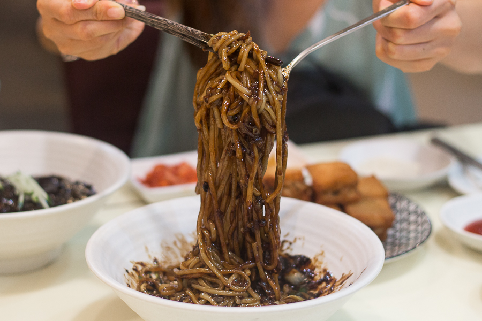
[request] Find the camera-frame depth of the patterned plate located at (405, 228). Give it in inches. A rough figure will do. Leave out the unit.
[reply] 25
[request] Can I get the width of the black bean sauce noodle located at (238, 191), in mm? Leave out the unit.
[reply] 62
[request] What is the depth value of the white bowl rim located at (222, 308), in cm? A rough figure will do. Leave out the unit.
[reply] 43
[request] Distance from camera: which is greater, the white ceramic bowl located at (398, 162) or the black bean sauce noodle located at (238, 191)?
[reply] white ceramic bowl
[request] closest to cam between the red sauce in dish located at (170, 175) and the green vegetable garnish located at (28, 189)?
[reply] green vegetable garnish
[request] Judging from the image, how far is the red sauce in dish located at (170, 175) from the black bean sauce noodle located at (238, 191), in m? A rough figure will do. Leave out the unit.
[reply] 0.24
